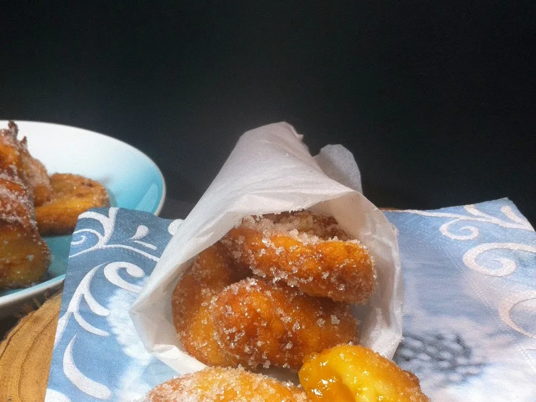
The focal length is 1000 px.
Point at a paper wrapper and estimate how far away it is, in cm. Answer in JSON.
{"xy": [264, 192], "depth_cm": 35.4}
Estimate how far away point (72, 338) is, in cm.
36.4
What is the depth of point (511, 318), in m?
0.39
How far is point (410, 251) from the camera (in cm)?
44.2
